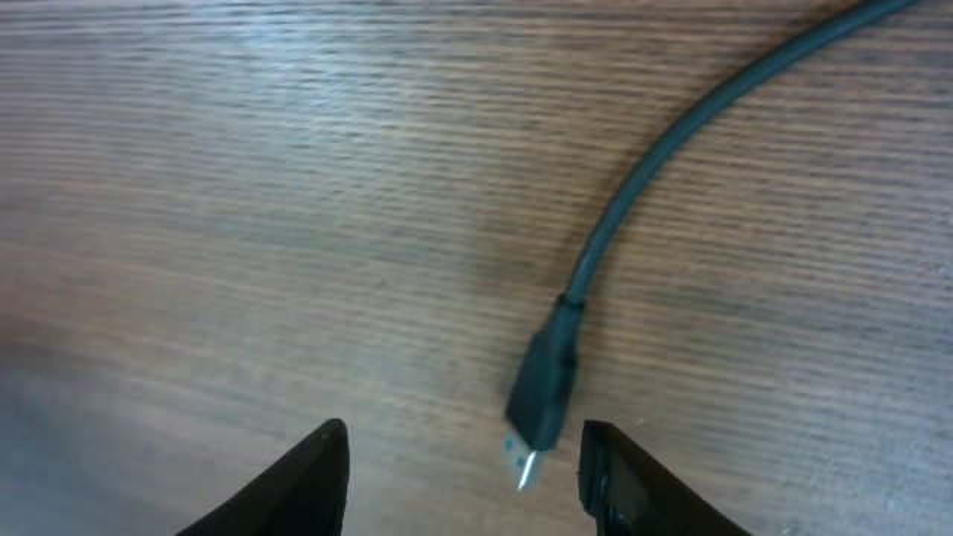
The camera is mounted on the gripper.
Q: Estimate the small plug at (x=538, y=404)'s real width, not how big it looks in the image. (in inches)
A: 0.6
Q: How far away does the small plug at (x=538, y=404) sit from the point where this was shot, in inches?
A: 4.7
